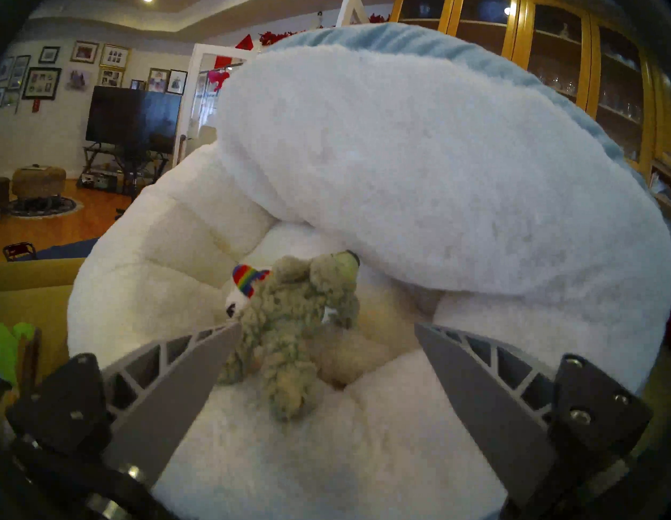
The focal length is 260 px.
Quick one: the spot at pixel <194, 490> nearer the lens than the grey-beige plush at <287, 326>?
yes

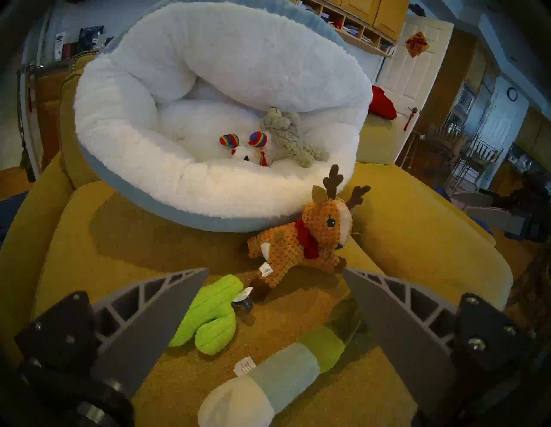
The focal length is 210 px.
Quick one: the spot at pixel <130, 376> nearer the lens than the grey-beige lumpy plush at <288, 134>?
yes

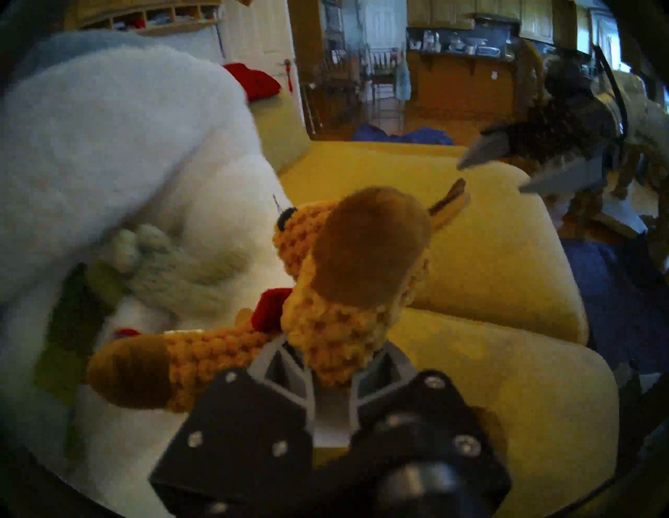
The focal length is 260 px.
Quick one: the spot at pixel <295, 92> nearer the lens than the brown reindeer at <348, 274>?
no

